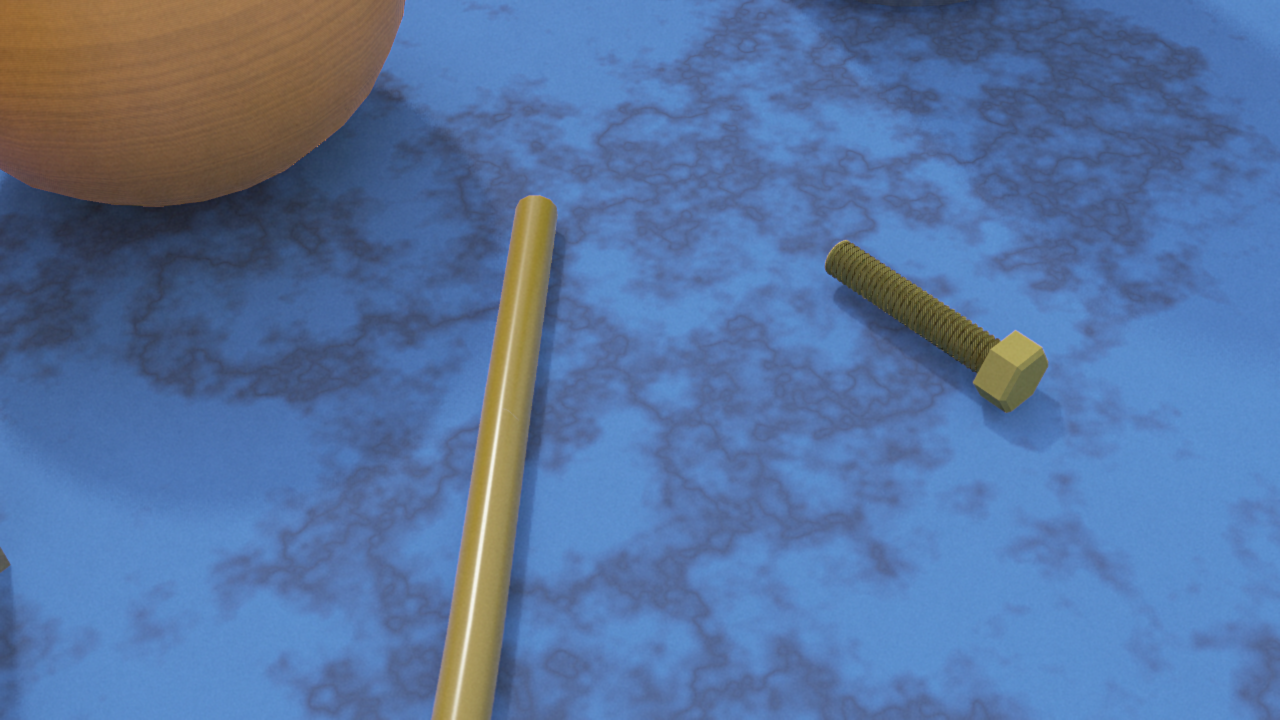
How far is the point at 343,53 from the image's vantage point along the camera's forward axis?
207 millimetres

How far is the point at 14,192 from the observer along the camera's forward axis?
0.237 m

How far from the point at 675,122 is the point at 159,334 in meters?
0.092

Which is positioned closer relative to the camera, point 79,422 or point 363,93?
point 79,422

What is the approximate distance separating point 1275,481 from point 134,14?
161 millimetres

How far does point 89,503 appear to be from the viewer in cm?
19.1

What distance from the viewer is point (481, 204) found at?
0.762ft

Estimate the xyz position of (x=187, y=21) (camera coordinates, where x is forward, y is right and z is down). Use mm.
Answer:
(188, -59, -44)

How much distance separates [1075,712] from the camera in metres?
0.166

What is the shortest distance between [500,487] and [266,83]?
2.61 inches

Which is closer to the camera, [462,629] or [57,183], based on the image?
[462,629]

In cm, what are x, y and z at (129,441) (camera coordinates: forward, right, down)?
(19.9, -7.1, 1.1)

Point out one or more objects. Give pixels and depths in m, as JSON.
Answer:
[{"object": "bolt", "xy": [945, 328], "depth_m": 0.201}]

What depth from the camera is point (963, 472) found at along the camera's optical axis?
191 mm

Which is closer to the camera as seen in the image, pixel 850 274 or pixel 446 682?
pixel 446 682

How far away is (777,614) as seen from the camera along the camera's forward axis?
0.580 ft

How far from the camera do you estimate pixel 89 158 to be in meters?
0.199

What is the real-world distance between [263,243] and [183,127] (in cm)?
3.3
